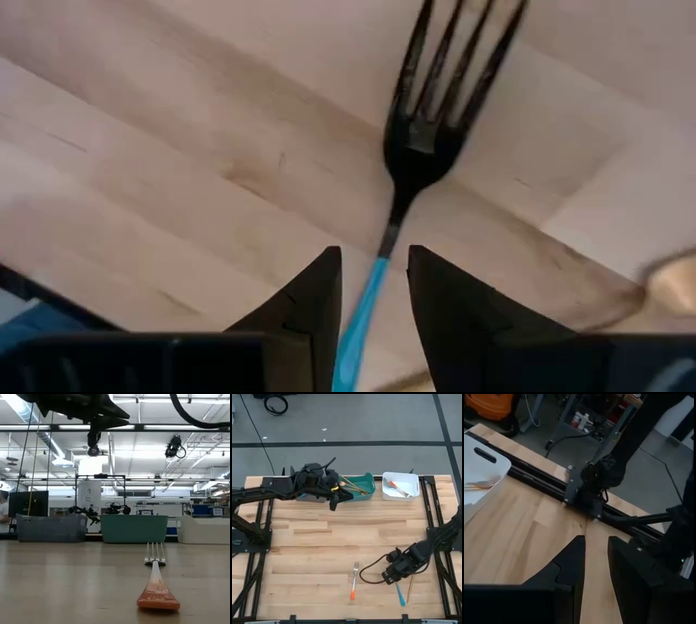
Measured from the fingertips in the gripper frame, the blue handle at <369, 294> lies 0.1 centimeters to the left, 3.5 centimeters down and 3.0 centimeters forward.
